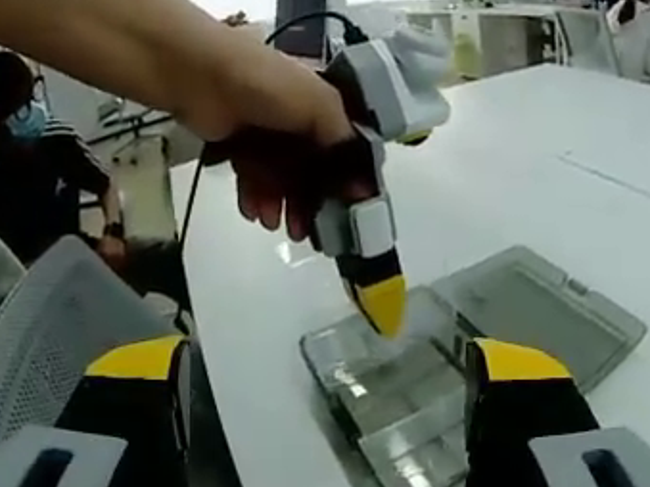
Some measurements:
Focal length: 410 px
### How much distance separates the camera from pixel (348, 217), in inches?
8.9 in

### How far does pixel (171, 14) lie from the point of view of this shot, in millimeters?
173 mm

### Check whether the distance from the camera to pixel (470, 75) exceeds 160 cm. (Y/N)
Y

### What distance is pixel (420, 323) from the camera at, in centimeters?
34.7 cm

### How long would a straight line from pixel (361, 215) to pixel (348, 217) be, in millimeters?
10 mm

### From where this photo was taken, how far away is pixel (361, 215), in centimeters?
22.0 cm

